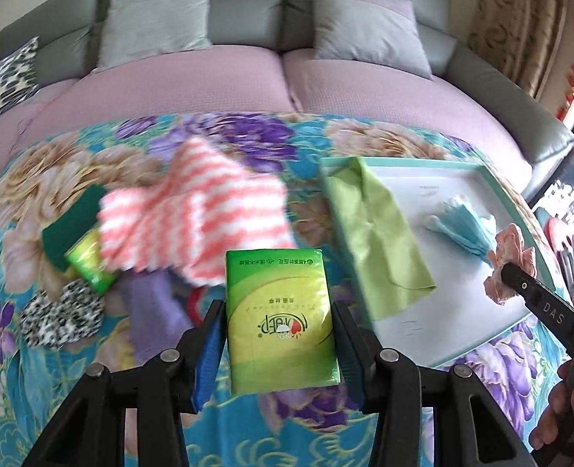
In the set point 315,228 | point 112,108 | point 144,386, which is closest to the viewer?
point 144,386

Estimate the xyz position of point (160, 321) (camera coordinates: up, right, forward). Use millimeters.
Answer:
(-62, -89, 159)

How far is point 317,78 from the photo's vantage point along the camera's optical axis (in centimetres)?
53.4

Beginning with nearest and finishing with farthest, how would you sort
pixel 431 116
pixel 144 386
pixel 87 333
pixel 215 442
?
1. pixel 144 386
2. pixel 215 442
3. pixel 87 333
4. pixel 431 116

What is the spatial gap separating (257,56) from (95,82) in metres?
0.478

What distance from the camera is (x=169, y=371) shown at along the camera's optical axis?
67 millimetres

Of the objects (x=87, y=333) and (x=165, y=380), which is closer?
(x=165, y=380)

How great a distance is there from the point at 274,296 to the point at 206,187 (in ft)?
0.404

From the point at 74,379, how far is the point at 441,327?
1.105ft

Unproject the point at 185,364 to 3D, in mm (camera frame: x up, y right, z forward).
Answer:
(-43, -33, 73)

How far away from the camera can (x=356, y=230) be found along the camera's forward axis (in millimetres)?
245

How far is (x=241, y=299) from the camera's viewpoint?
0.341 feet

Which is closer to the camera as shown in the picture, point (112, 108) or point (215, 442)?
point (215, 442)

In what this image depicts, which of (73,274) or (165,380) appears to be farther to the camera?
(73,274)

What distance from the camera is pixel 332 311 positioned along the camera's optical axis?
10.9 centimetres

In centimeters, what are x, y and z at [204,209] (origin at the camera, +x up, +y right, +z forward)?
(1.8, -6.1, 18.7)

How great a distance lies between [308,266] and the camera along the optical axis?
0.116 meters

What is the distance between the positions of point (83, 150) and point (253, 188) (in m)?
0.322

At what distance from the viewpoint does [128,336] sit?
0.175 meters

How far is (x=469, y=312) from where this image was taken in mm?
211

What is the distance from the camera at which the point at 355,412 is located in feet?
0.524

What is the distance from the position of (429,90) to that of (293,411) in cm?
79.6

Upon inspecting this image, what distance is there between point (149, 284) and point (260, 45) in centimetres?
92.1
